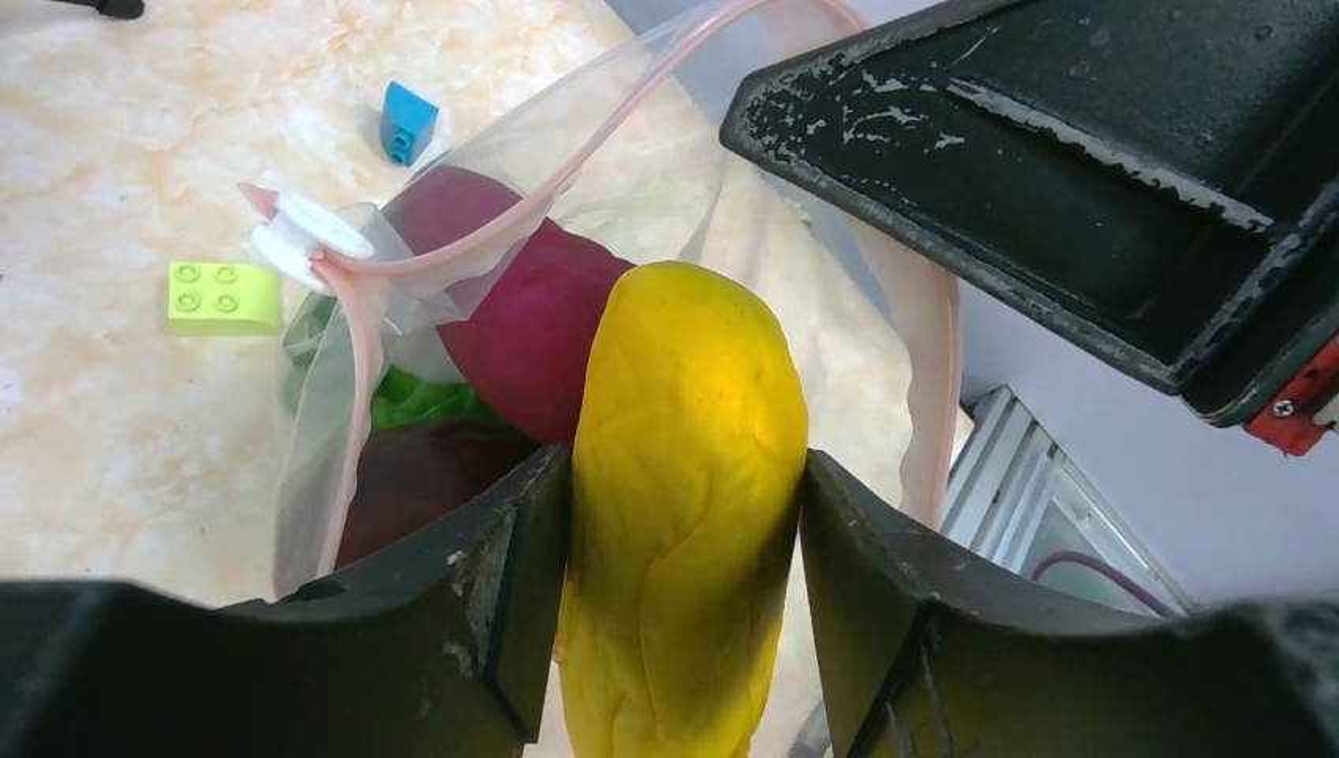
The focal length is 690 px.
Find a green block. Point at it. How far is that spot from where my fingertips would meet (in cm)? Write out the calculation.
Where the fingertips would meet: pixel (680, 468), depth ≈ 14.9 cm
Green block: pixel (225, 299), depth ≈ 33.8 cm
Ahead = object depth − fingertip depth = 33.8 − 14.9 = 18.9 cm
Right of the fingertips ≈ -22.8 cm
Down from the fingertips ≈ -5.9 cm
Straight-line distance = √(ahead² + right² + down²) = √(18.9² + (-22.8)² + (-5.9)²) = 30.2 cm
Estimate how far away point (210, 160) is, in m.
0.381
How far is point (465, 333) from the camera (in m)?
0.155
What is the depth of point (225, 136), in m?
0.390
